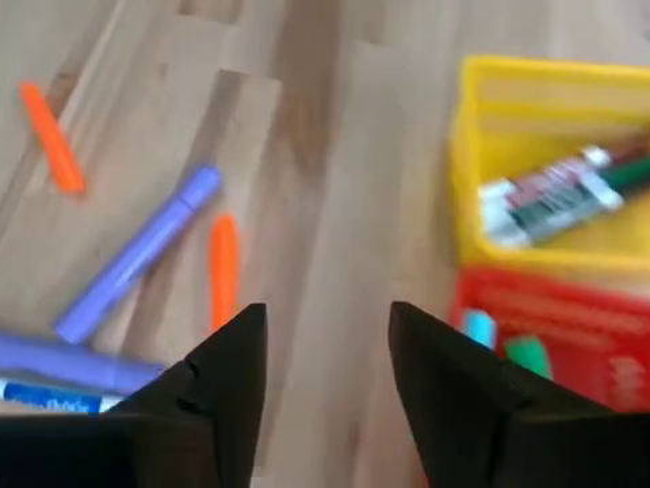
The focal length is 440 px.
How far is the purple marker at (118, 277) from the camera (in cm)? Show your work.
Physical span ≈ 12.0 cm
Endpoints: (63, 338), (217, 169)
Span in the image = √((217 − 63)² + (338 − 169)²) = 229 px
Distance = focal length × physical span ÷ span in the image = 440 × 12.0 ÷ 229 = 23.1 cm
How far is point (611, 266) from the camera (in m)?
0.192
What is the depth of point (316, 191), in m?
0.265
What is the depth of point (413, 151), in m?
0.277
